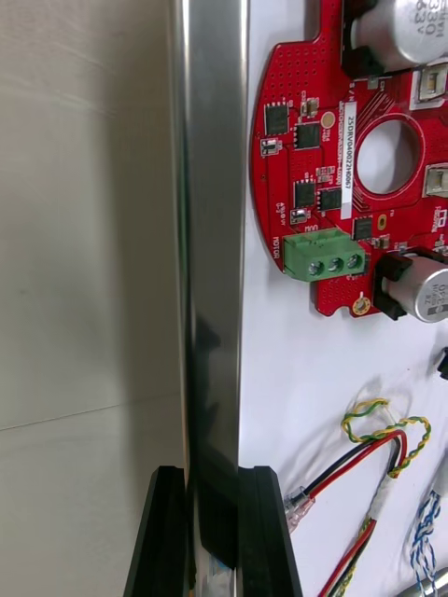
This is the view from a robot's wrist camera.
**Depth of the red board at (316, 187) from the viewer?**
Roughly 5.0 inches

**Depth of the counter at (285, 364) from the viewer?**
Roughly 6.1 inches

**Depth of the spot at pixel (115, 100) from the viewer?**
Roughly 3.7 inches

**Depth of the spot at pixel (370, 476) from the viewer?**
Roughly 7.9 inches

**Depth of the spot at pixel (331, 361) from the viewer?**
Roughly 6.4 inches

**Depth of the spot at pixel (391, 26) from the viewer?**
Roughly 3.6 inches

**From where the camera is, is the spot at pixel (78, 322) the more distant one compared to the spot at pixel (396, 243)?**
No

